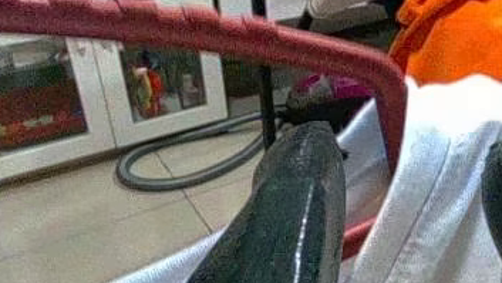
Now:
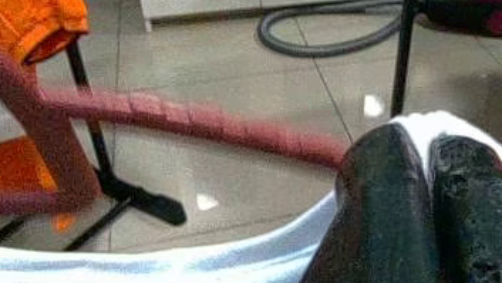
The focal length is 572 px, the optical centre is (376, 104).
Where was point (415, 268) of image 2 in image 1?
on the gripper
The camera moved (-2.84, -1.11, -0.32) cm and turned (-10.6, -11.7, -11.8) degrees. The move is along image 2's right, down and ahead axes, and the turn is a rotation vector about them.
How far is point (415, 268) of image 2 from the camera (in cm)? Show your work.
Same point in image 1: it moves with the camera, so can't triangulate
Estimated depth ≈ 6.0 cm
